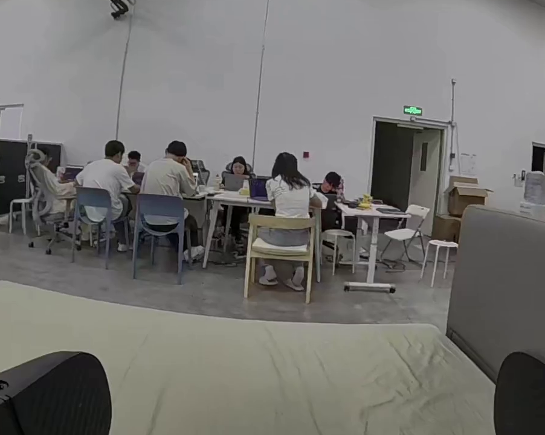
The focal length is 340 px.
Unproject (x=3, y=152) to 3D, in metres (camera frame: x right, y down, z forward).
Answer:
(-4.121, -0.906, 4.183)

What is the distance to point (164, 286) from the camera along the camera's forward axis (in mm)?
2942

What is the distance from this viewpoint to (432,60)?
5665 millimetres

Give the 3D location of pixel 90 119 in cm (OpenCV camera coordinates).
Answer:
(-352.0, -180.7, 586.3)

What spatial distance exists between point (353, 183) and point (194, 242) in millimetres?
3414

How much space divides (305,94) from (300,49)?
33.85 inches

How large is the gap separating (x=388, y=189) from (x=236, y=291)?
483.0 centimetres

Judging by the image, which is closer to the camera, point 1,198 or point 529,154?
point 1,198

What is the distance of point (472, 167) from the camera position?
19.578 ft

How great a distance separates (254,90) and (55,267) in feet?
14.171

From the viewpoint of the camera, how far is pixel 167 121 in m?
5.876

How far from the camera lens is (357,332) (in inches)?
48.78

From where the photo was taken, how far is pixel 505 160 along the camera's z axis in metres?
5.945

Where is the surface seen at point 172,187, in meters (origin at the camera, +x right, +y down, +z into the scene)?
(-0.908, -0.260, 3.037)

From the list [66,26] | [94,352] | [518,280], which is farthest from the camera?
[66,26]

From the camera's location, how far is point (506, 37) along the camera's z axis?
5.530m

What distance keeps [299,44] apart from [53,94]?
4.971 metres

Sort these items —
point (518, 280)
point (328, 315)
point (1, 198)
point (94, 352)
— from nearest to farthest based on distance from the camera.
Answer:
point (518, 280) → point (94, 352) → point (328, 315) → point (1, 198)

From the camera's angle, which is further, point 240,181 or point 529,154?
point 529,154

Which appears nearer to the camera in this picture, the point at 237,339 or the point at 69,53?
the point at 237,339

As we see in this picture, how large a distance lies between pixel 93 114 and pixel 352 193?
510.8 centimetres

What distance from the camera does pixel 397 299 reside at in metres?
2.944

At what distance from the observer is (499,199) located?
6060mm
